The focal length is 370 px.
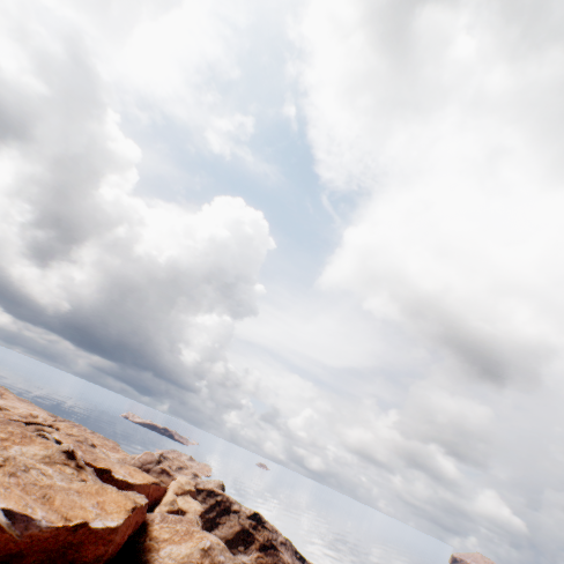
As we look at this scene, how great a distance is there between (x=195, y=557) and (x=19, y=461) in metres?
28.7

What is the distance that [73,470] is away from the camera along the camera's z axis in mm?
52319

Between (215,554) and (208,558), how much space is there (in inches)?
48.0

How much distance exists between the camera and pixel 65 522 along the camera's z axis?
3460 cm

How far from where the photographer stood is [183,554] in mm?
51618

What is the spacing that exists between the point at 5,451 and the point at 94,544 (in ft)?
52.2

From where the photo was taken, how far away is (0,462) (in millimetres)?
38417

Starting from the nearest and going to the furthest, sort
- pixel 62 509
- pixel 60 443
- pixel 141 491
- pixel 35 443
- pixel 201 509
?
1. pixel 62 509
2. pixel 35 443
3. pixel 60 443
4. pixel 141 491
5. pixel 201 509

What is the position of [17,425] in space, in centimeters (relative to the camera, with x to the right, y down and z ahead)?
(-4449, 2456, 5810)

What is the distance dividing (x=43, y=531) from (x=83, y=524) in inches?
189

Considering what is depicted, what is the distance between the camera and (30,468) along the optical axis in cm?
4223

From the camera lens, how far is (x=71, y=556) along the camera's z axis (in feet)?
118

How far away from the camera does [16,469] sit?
39.1m

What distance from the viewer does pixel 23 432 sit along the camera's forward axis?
57.1 metres

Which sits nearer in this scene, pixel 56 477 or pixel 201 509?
pixel 56 477

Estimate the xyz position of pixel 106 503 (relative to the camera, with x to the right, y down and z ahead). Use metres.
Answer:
(-21.92, 27.82, 42.62)

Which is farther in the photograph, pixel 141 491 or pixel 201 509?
pixel 201 509

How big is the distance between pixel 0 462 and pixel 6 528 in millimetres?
12703

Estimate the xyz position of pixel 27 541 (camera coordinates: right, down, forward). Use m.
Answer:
(-23.26, 23.77, 30.51)

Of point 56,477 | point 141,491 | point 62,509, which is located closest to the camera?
point 62,509

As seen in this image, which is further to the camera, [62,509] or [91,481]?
[91,481]

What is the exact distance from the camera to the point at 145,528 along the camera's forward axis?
56.8 meters

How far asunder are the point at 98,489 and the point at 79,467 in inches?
520
